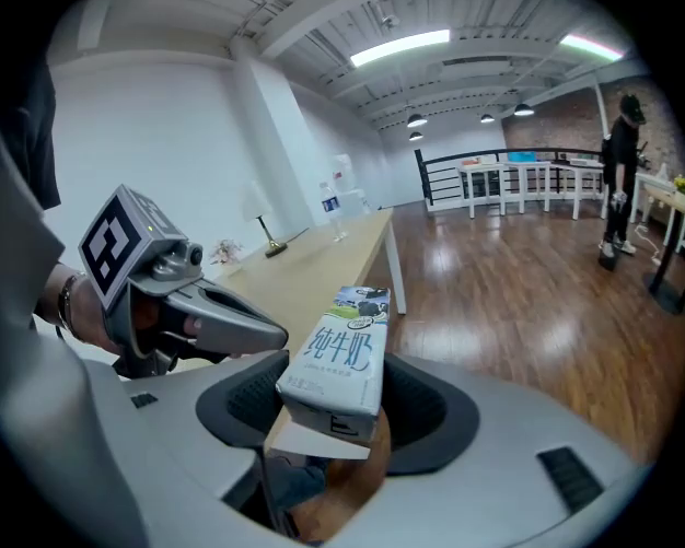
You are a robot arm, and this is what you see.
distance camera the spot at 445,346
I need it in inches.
Approximately 32.9 inches.

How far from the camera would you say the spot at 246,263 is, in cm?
Close to 89.1 centimetres.

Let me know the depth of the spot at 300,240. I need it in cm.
It's about 87.8 centimetres away.

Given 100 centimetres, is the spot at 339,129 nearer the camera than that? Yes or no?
no

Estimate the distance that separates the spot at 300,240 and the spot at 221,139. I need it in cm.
Somewhere around 108.2 centimetres.

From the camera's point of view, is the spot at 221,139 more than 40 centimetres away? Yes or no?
yes

